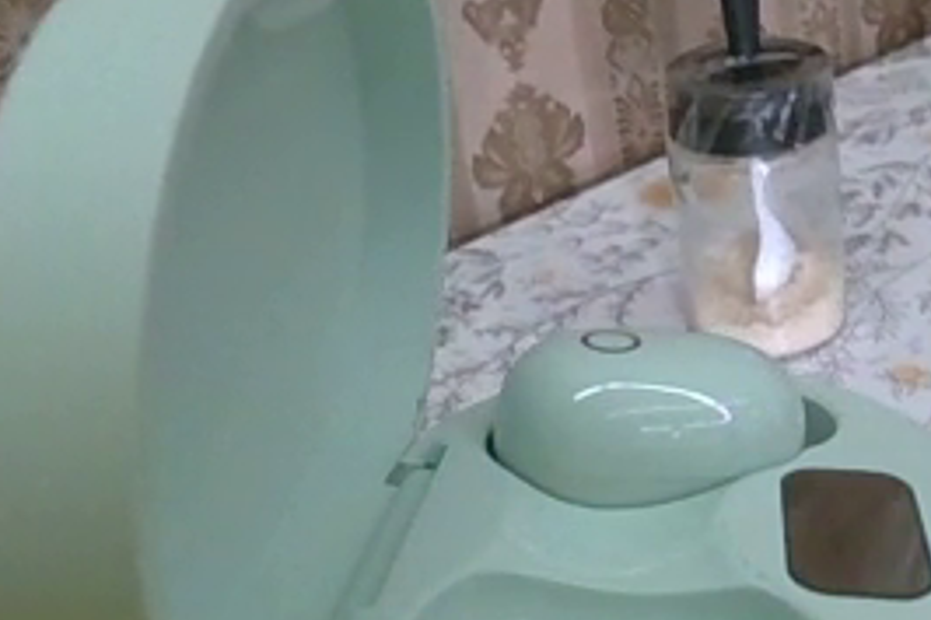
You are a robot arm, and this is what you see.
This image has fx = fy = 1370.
**Question:** To set a cup down right next to the seated earbud @ column 610, row 415, which side of the image should it go on, right or left?
**Answer:** Right.

**Question:** The seated earbud @ column 610, row 415 would fall on which page of a book spread, left or right, if the image is printed as-is?
**Answer:** Right.

